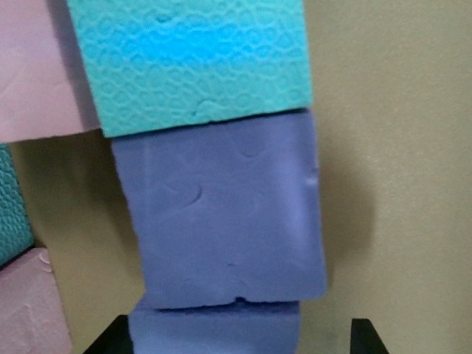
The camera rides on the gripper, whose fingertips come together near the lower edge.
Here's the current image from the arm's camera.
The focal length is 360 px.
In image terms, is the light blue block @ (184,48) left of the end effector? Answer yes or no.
Yes

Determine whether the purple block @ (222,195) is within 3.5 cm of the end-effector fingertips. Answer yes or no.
No

